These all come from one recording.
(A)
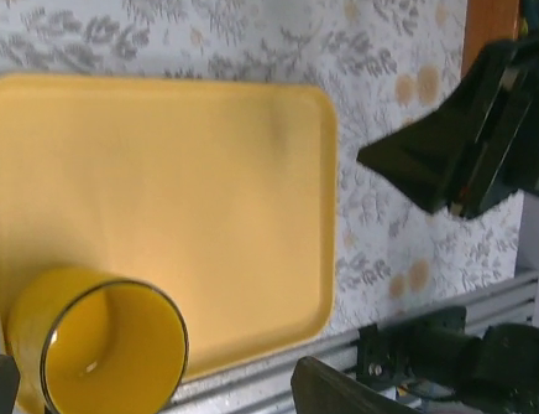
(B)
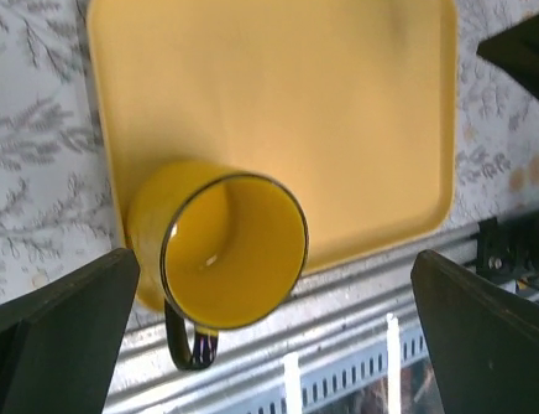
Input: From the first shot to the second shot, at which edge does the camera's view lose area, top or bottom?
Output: Top.
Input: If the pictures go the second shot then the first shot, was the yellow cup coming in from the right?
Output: Yes.
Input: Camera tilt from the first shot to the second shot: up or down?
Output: Down.
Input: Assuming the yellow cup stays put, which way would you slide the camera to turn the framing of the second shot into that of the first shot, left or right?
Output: Right.
